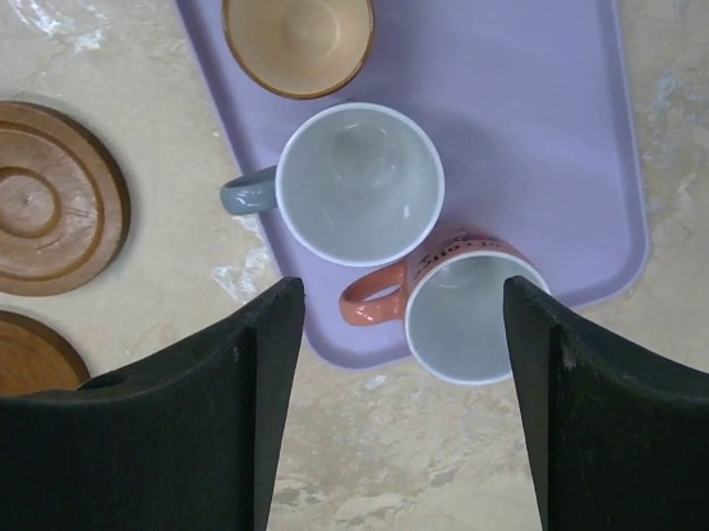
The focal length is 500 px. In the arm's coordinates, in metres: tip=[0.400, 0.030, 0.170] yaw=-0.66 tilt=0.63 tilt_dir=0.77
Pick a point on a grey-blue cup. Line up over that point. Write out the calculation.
Grey-blue cup: at (354, 186)
Spot straight below the gripper: (383, 203)
Error right in the image ≈ -0.015 m
Error up in the image ≈ 0.005 m
Image right, in the arm's axes = (cos(yaw), sin(yaw)) = (cos(-0.66), sin(-0.66)) = (0.790, -0.613)
Image up, in the arm's axes = (-sin(yaw), cos(yaw)) = (0.613, 0.790)
Move = error right · image right + error up · image up = -0.015 · (0.790, -0.613) + 0.005 · (0.613, 0.790) = (-0.009, 0.013) m
Goal = tip + move = (0.400, 0.030) + (-0.009, 0.013) = (0.391, 0.043) m
Distance to move = √((-0.009)² + 0.013²) = 0.016 m
Lined up before the move (within 0.02 m)? 0.016 < 0.02, so yes
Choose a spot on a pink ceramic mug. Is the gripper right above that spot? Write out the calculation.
Pink ceramic mug: at (447, 298)
Spot straight below the gripper: (383, 203)
Error right in the image ≈ 0.037 m
Error up in the image ≈ -0.061 m
Image right, in the arm's axes = (cos(yaw), sin(yaw)) = (cos(-0.66), sin(-0.66)) = (0.790, -0.613)
Image up, in the arm's axes = (-sin(yaw), cos(yaw)) = (0.613, 0.790)
Move = error right · image right + error up · image up = 0.037 · (0.790, -0.613) + (-0.061) · (0.613, 0.790) = (-0.008, -0.071) m
Goal = tip + move = (0.400, 0.030) + (-0.008, -0.071) = (0.392, -0.041) m
Distance to move = √((-0.008)² + (-0.071)²) = 0.071 m
Lined up (within 0.02 m)? 0.071 ≥ 0.02, so no
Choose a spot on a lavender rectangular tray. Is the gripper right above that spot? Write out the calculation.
Lavender rectangular tray: at (498, 52)
Spot straight below the gripper: (383, 203)
Error right in the image ≈ 0.067 m
Error up in the image ≈ 0.076 m
Image right, in the arm's axes = (cos(yaw), sin(yaw)) = (cos(-0.66), sin(-0.66)) = (0.790, -0.613)
Image up, in the arm's axes = (-sin(yaw), cos(yaw)) = (0.613, 0.790)
Move = error right · image right + error up · image up = 0.067 · (0.790, -0.613) + 0.076 · (0.613, 0.790) = (0.100, 0.019) m
Goal = tip + move = (0.400, 0.030) + (0.100, 0.019) = (0.500, 0.049) m
Distance to move = √(0.100² + 0.019²) = 0.102 m
Lined up (within 0.02 m)? 0.102 ≥ 0.02, so no
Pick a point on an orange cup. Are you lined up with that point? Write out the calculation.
Orange cup: at (298, 7)
Spot straight below the gripper: (383, 203)
Error right in the image ≈ -0.040 m
Error up in the image ≈ 0.098 m
Image right, in the arm's axes = (cos(yaw), sin(yaw)) = (cos(-0.66), sin(-0.66)) = (0.790, -0.613)
Image up, in the arm's axes = (-sin(yaw), cos(yaw)) = (0.613, 0.790)
Move = error right · image right + error up · image up = -0.040 · (0.790, -0.613) + 0.098 · (0.613, 0.790) = (0.028, 0.102) m
Goal = tip + move = (0.400, 0.030) + (0.028, 0.102) = (0.428, 0.132) m
Distance to move = √(0.028² + 0.102²) = 0.106 m
Lined up (within 0.02 m)? 0.106 ≥ 0.02, so no
